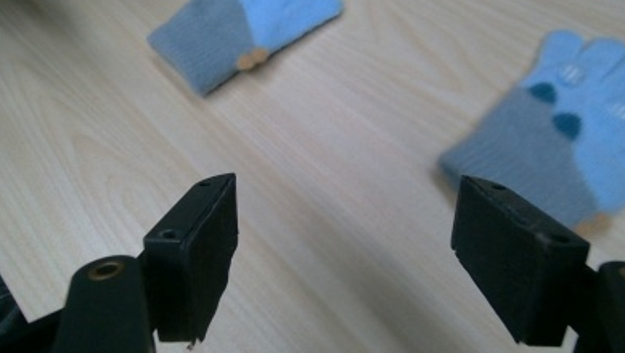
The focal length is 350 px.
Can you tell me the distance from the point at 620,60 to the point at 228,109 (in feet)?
0.686

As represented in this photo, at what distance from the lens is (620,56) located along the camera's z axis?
18.0 centimetres

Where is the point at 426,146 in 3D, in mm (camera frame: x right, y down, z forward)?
(59, -15, 179)

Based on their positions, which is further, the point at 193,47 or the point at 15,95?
the point at 15,95

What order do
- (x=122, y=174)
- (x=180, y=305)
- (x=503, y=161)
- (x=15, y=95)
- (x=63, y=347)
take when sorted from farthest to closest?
(x=15, y=95) → (x=122, y=174) → (x=503, y=161) → (x=180, y=305) → (x=63, y=347)

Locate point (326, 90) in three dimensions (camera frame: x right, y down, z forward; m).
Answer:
(0.008, -0.049, 0.197)

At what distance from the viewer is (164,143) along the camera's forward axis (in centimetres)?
19.5

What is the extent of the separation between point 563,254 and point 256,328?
0.129 meters

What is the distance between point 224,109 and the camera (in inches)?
7.85

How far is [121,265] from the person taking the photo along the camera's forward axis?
6.4cm

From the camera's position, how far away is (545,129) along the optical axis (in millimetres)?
162

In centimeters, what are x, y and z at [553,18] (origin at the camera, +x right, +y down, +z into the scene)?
(13.9, -9.2, 19.9)

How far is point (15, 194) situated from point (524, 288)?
24.1 cm

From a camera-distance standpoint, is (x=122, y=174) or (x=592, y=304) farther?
(x=122, y=174)

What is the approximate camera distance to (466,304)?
0.152 meters

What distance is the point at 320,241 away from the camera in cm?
16.8

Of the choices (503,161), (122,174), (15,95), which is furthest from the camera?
(15,95)

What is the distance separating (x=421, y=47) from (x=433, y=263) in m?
0.122

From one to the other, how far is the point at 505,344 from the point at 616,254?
6.4 centimetres

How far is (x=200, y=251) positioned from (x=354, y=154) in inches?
4.82

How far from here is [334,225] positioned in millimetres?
170

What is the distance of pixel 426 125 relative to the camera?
18.3 cm

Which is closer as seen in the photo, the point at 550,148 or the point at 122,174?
the point at 550,148
